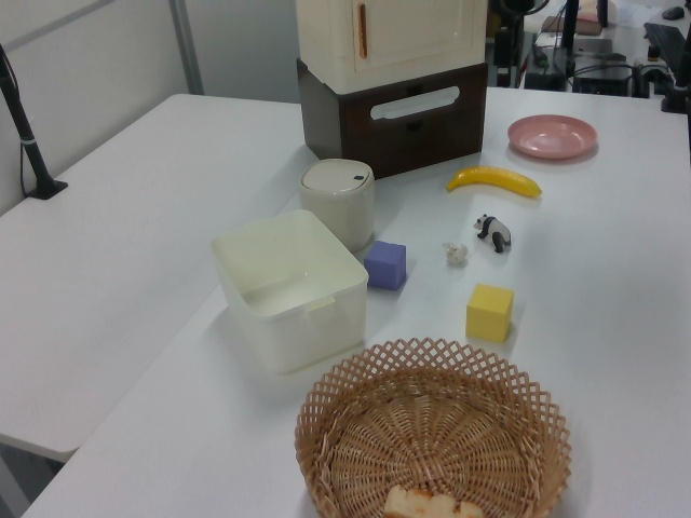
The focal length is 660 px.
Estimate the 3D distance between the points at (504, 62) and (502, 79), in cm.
4.0
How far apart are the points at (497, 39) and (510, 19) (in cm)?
4.0
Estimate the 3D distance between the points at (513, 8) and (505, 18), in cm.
2.0
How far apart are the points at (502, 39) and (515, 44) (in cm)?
4.1
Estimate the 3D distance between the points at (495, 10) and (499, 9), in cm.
0.9
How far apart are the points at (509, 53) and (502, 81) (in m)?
0.06
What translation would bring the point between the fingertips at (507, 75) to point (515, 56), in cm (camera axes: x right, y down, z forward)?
1.8, -3.8, 2.0
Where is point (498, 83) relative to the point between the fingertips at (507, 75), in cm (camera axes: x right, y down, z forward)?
-2.5, 2.4, -3.6
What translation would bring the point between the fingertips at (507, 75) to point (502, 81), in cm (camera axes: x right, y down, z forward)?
-2.0, 2.4, -4.6
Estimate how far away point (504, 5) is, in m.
1.04
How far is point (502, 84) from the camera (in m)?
1.10
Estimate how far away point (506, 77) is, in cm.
108.7
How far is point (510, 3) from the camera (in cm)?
103.4
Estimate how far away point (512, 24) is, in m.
1.05
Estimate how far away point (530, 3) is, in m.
1.04
